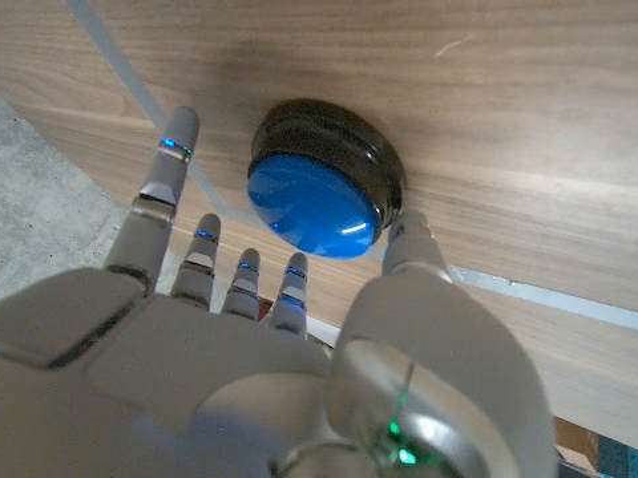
Does point x=520, y=89 or point x=275, y=197 sit farther from the camera?
Answer:
Point x=275, y=197.
Determine whether point x=358, y=44 is located at a distance greater than 7.6 centimeters from the camera. (yes/no)
Answer:
Yes.
Distance of the button at x=322, y=186 from the lens?
Answer:
Roughly 12.9 centimeters.
Does the camera see point x=355, y=31 from a shorter distance than point x=352, y=225? (yes/no)
Answer:
Yes.
From the camera, how far is point x=600, y=213?
Answer:
Roughly 13.0 centimeters.
How far is the button at x=322, y=186 from point x=355, y=31?
Answer:
Roughly 5.3 centimeters.
Tell me the distance from the camera to point x=574, y=169.
Answer:
Roughly 11.9 centimeters.
For the log: distance between point x=520, y=89 and point x=600, y=213?
Answer:
Roughly 6.5 centimeters.
